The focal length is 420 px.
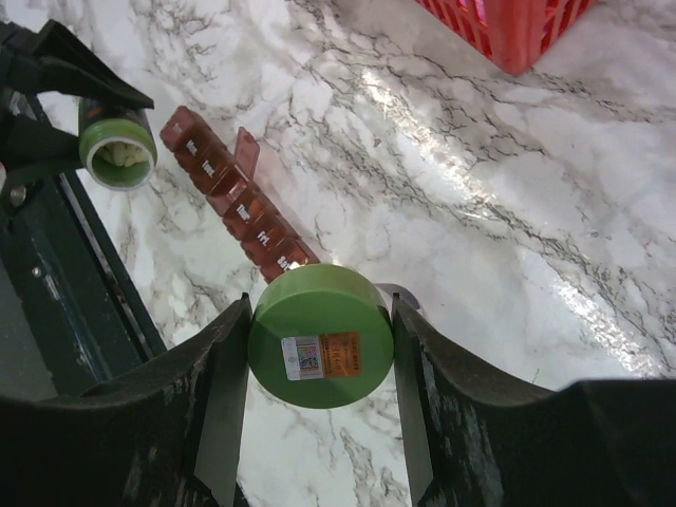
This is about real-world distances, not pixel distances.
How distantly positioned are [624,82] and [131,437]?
32.1 centimetres

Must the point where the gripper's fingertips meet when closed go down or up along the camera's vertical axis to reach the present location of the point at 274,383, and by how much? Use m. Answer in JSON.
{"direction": "down", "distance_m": 0.025}

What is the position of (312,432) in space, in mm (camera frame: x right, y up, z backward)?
(-23, -142, -332)

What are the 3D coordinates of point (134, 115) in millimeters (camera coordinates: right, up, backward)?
(-151, 102, -301)

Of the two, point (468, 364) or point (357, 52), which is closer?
point (468, 364)

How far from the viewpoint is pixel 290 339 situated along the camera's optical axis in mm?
137

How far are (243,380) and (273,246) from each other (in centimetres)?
20.6

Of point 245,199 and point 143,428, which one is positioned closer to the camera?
point 143,428

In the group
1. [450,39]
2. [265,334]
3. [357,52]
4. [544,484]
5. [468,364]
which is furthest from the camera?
[357,52]

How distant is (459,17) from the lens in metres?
0.252

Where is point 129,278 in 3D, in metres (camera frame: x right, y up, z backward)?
(-0.219, -0.023, -0.427)

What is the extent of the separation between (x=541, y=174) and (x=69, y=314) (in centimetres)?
48.5

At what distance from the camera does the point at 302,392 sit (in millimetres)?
145

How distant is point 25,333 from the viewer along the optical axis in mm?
483

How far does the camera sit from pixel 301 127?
13.87 inches

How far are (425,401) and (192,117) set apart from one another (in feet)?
1.163

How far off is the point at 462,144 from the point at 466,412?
265mm

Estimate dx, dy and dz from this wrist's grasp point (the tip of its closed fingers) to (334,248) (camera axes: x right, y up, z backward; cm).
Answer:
(0.1, 2.5, -18.5)

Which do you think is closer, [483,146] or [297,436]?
[483,146]

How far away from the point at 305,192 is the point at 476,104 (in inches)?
5.82

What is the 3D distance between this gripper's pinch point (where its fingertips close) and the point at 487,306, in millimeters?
174

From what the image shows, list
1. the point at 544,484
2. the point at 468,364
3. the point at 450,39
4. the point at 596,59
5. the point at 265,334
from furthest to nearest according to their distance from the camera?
the point at 450,39 → the point at 596,59 → the point at 265,334 → the point at 468,364 → the point at 544,484

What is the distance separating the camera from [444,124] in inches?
11.98

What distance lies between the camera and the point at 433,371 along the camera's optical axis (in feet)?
0.284

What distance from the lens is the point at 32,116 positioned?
1.664 feet

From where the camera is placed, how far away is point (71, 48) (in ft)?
0.922

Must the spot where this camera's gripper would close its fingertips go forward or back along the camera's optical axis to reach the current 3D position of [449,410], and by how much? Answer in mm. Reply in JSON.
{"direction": "back", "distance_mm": 74}
